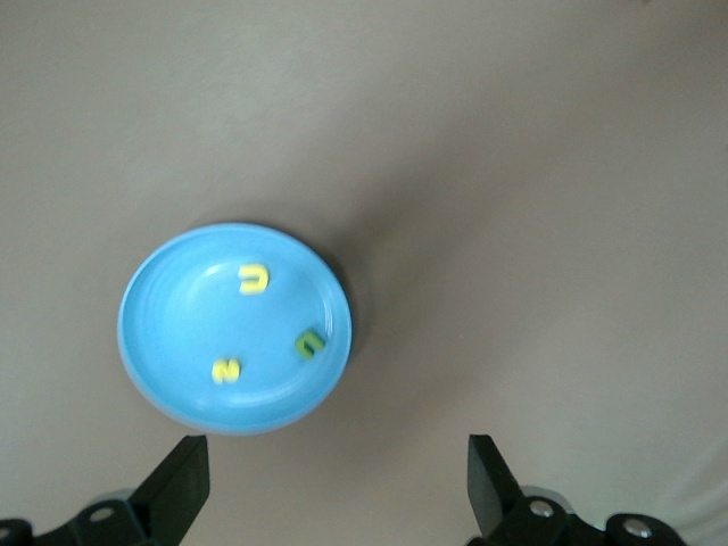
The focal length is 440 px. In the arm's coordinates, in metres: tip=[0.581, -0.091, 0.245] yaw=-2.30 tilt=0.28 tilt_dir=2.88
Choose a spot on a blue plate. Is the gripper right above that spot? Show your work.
Blue plate: pixel (236, 315)
Spot straight below the gripper: (320, 263)
Gap right in the image: about -0.078 m
Gap up in the image: about -0.049 m
Image right, in the arm's axes = (cos(yaw), sin(yaw)) = (cos(-2.30), sin(-2.30)) = (-0.666, -0.746)
Image up, in the arm's axes = (-sin(yaw), cos(yaw)) = (0.746, -0.666)
Move = gap right * image right + gap up * image up = -0.078 * (-0.666, -0.746) + (-0.049) * (0.746, -0.666) = (0.015, 0.091) m
Goal = tip + move = (0.581, -0.091) + (0.015, 0.091) = (0.596, 0.000) m
Length of the move = sqrt(0.015^2 + 0.091^2) = 0.092 m
Lined up (within 0.02 m)? 0.092 >= 0.02, so no
